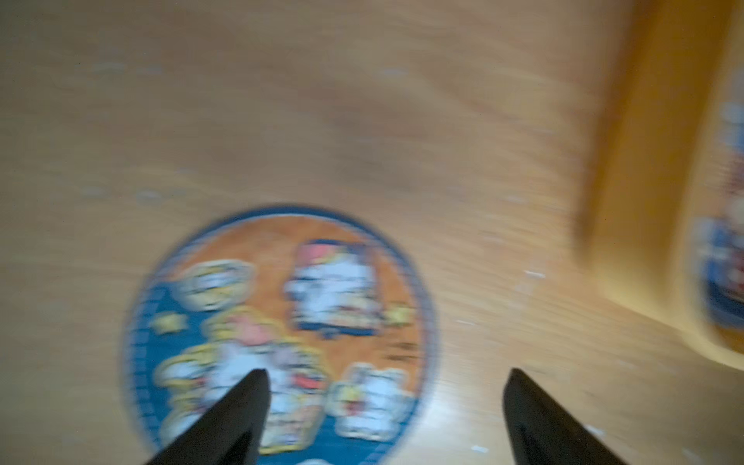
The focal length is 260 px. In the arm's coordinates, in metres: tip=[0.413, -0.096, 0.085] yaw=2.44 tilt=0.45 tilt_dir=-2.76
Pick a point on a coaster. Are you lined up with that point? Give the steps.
Coaster: at (288, 291)
Where the gripper would land: (350, 308)
Error right in the picture: about -0.038 m
Error up in the picture: about 0.012 m
Picture right, in the arm's axes = (cos(yaw), sin(yaw)) = (cos(2.44), sin(2.44)) = (-0.764, 0.645)
Picture up, in the arm's axes = (-sin(yaw), cos(yaw)) = (-0.645, -0.764)
Move = error right * picture right + error up * picture up = -0.038 * (-0.764, 0.645) + 0.012 * (-0.645, -0.764) = (0.021, -0.034) m
New position = tip + move = (0.413, -0.096) + (0.021, -0.034) = (0.434, -0.130) m
Length of the move = sqrt(0.021^2 + (-0.034)^2) = 0.040 m
Lined up (within 0.02 m)? 0.040 >= 0.02, so no
